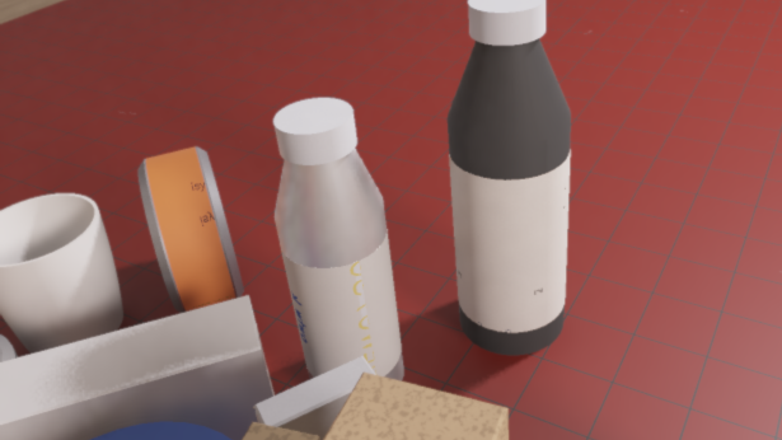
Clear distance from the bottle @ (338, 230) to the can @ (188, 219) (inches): 2
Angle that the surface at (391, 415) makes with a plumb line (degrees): 90
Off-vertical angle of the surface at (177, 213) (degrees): 47
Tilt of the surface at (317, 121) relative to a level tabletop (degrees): 0
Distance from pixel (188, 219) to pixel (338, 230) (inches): 4
